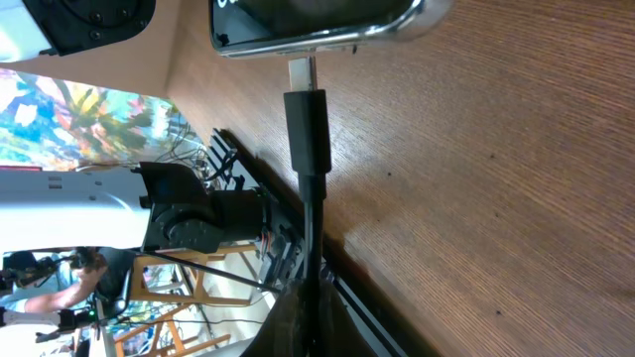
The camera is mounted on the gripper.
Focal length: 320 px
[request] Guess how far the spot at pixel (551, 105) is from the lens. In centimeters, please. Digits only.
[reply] 20.4
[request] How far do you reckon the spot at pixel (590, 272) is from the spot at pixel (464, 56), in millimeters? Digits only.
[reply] 167
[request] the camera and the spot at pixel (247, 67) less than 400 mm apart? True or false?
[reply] False.
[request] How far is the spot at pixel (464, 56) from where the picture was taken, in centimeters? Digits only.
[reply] 24.6
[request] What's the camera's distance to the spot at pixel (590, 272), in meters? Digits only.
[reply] 0.188
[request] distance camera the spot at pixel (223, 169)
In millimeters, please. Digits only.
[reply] 474
